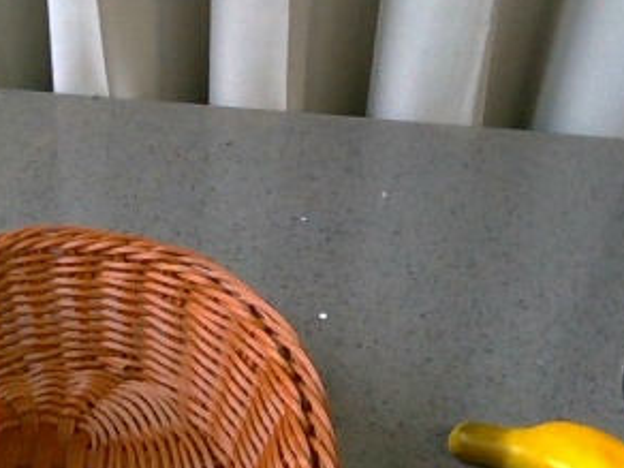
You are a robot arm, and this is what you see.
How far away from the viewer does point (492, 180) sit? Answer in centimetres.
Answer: 62.8 centimeters
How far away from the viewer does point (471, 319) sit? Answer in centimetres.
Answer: 49.6 centimeters
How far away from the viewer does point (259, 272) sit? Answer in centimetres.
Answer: 51.0 centimeters
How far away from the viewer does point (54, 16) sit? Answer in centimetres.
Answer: 64.0 centimeters
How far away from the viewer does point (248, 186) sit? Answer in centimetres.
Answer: 59.1 centimeters
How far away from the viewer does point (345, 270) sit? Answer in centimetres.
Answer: 52.1 centimeters
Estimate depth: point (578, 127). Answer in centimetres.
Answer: 69.6 centimeters
